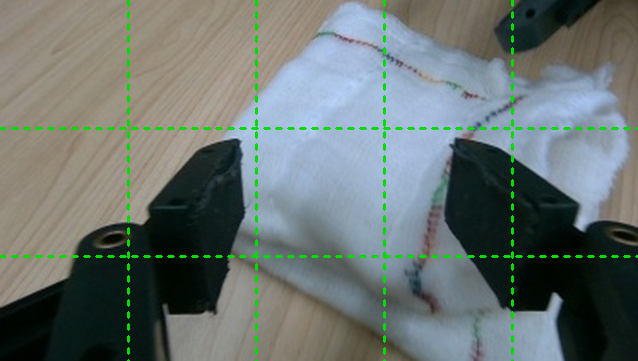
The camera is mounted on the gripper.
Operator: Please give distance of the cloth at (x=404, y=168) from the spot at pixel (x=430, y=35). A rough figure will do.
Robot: That's roughly 12 centimeters.
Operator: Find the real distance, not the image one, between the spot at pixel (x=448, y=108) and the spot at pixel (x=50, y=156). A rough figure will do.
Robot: The distance is about 19 centimeters.
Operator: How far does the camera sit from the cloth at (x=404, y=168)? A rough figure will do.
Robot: I'd say 13 centimeters.
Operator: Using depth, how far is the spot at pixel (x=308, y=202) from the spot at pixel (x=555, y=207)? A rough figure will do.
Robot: Roughly 8 centimeters.
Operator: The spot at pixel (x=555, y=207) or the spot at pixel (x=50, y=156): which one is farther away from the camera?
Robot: The spot at pixel (x=50, y=156), I'd say.
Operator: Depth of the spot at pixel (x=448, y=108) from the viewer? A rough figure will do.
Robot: Depth: 15 centimeters.
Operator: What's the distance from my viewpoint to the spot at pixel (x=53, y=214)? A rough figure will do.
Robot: Close to 17 centimeters.
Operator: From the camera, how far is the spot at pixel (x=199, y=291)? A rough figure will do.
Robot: Approximately 8 centimeters.
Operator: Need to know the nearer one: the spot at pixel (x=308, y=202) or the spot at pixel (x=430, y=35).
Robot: Closer: the spot at pixel (x=308, y=202)
